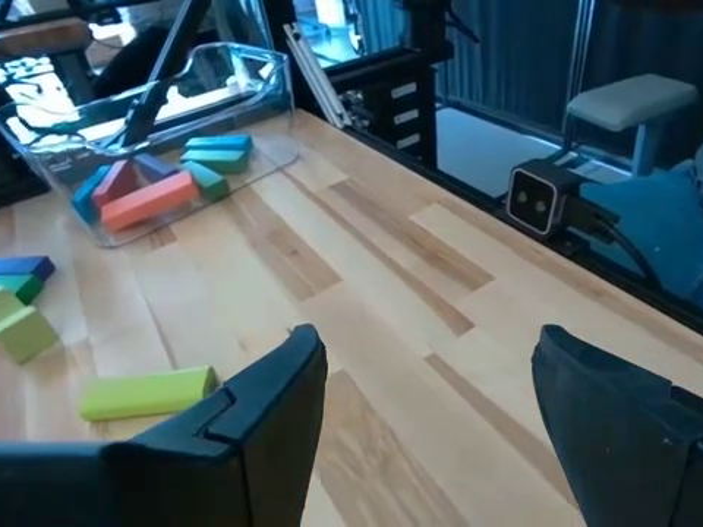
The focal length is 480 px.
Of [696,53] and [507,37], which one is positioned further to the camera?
[507,37]

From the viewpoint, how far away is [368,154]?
0.524m

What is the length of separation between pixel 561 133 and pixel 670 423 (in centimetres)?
238.4

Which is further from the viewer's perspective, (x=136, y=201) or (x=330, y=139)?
(x=330, y=139)

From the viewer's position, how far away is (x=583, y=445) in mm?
79

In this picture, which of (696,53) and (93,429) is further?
(696,53)

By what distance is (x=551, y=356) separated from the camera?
0.090 meters

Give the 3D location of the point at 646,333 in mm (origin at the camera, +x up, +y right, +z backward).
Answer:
(-43, 182, -278)

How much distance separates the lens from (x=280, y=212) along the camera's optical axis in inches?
17.88

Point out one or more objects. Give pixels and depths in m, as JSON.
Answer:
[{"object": "green block", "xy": [145, 393], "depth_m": 0.288}]

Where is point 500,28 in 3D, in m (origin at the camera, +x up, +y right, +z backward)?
(1.115, 0.706, -2.205)

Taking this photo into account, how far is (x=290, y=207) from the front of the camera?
0.459 metres

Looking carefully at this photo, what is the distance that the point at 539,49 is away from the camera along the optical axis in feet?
6.785

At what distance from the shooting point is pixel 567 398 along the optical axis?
0.276 feet

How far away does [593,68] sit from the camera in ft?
6.160

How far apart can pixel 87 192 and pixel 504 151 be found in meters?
2.043

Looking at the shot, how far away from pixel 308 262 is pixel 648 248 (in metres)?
0.430

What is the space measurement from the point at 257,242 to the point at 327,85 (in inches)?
11.13
